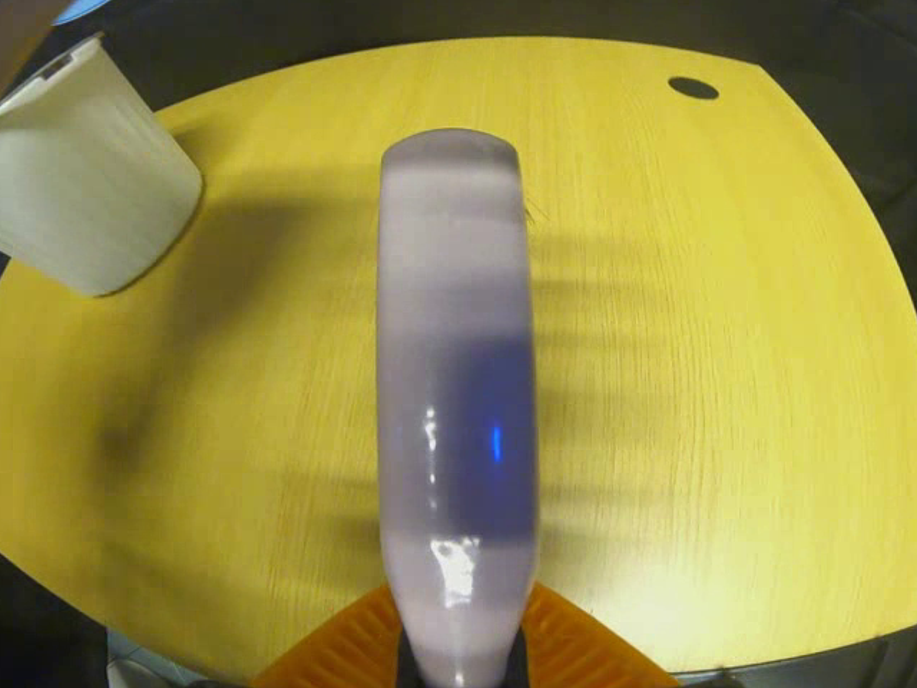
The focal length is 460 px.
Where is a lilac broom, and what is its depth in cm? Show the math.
Location: (452, 364)
Edges: (379, 521), (535, 517)
Apparent span = sqrt((535 - 379)**2 + (521 - 517)**2) = 156 px
True span ~ 3.4 cm
Distance from the camera = focal length * true span / apparent span = 460 * 3.4 / 156 = 10.0 cm
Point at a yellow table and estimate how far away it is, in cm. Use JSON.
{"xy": [750, 379], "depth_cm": 20.2}
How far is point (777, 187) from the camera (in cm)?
22.7
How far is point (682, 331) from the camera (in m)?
0.215
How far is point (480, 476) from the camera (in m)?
0.091
